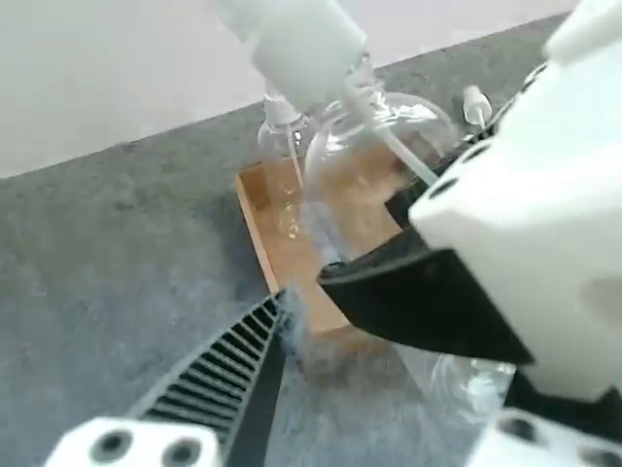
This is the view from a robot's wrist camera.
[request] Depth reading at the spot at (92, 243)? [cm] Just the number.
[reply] 35.2
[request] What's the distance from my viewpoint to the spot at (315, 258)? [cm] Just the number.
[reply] 31.7
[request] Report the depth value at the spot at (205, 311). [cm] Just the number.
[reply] 29.9
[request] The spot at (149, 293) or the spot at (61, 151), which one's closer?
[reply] spot at (149, 293)
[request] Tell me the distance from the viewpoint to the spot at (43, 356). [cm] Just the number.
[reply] 29.0
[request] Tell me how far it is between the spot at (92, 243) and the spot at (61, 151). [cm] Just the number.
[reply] 13.8
